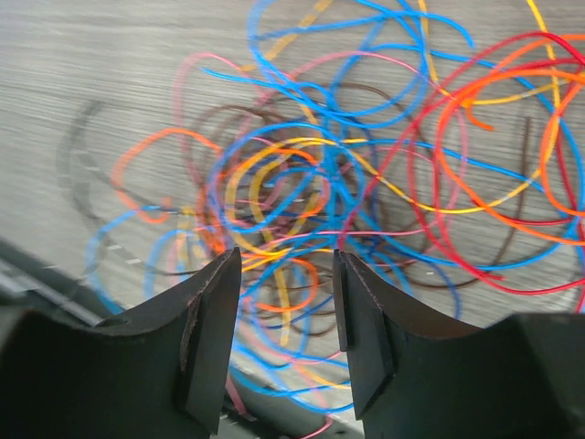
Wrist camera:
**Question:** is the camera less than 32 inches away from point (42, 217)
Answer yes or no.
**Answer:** yes

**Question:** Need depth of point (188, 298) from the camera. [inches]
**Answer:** 3.6

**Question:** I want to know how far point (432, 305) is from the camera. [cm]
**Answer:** 19.3

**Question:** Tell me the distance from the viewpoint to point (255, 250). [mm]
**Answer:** 217

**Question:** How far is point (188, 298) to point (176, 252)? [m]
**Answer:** 0.190

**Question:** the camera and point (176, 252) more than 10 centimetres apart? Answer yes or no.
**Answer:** yes

